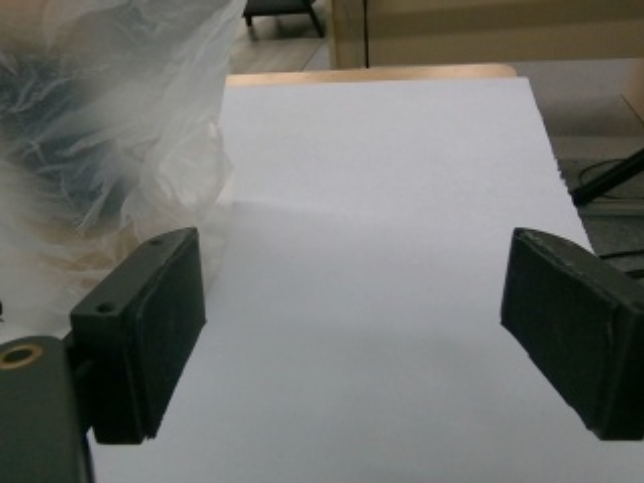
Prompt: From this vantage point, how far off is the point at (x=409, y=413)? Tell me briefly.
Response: Around 153mm.

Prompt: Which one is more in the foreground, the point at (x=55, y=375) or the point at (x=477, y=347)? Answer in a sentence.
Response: Pretty sure it's the point at (x=55, y=375).

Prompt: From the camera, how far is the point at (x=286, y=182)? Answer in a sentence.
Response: It's about 287mm away.

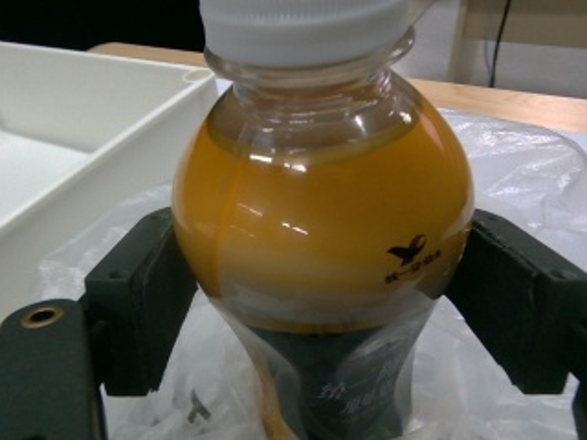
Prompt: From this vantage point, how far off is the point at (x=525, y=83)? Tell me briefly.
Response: Around 1746mm.

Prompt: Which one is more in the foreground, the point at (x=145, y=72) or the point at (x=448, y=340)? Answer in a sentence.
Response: Pretty sure it's the point at (x=448, y=340).

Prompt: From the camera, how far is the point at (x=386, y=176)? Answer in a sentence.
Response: It's about 65mm away.

